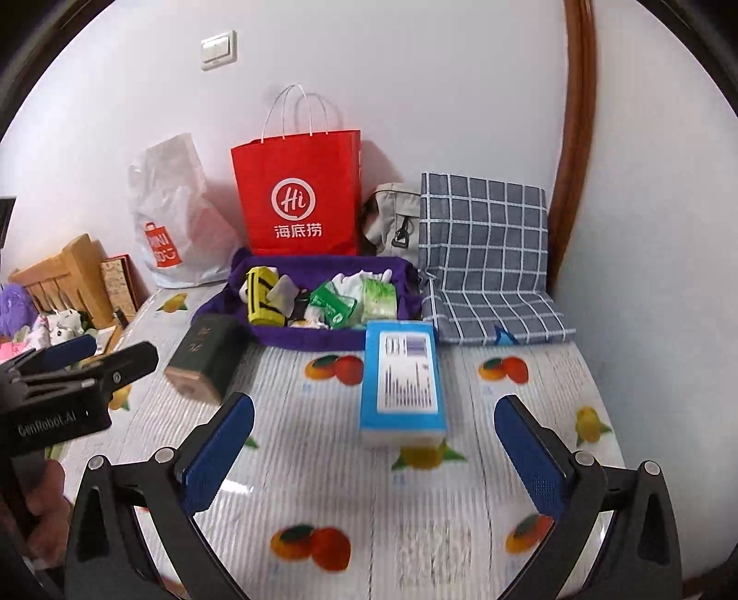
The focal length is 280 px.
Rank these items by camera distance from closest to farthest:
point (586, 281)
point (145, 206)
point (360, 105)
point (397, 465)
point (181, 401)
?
point (397, 465), point (181, 401), point (145, 206), point (360, 105), point (586, 281)

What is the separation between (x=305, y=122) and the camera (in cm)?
48.5

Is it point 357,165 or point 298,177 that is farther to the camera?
point 357,165

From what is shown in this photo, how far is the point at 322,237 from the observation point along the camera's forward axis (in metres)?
0.531

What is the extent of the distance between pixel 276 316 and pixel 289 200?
0.221 meters

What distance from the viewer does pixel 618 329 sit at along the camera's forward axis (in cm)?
41.6

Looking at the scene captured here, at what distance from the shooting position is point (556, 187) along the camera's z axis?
1.797 ft

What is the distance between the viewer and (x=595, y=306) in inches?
19.49

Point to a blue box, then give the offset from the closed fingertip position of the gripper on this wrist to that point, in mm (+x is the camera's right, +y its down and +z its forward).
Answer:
(401, 383), offset (28, 40, 176)

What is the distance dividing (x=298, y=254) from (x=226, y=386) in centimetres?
30.5

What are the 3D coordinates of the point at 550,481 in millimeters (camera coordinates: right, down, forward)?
(52, 50, 62)

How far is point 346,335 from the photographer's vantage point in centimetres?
40.1

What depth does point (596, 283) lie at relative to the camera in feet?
1.596

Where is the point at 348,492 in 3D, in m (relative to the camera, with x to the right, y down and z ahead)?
(-0.028, 0.191, 0.261)

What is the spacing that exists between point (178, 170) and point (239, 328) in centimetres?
31.1

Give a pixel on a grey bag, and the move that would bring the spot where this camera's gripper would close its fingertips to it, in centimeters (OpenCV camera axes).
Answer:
(392,221), offset (3.3, -21.5, 40.2)

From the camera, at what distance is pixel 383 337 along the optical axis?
35.6 cm

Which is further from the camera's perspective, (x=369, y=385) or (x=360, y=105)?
(x=360, y=105)

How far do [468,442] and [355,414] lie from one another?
0.144m

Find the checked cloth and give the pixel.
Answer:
[485,244]
